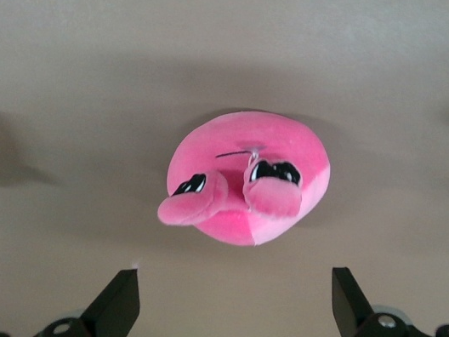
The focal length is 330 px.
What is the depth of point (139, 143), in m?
0.461
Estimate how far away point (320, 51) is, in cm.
39.7
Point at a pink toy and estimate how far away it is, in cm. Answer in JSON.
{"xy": [248, 174], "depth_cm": 27.7}
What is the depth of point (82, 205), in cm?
50.3
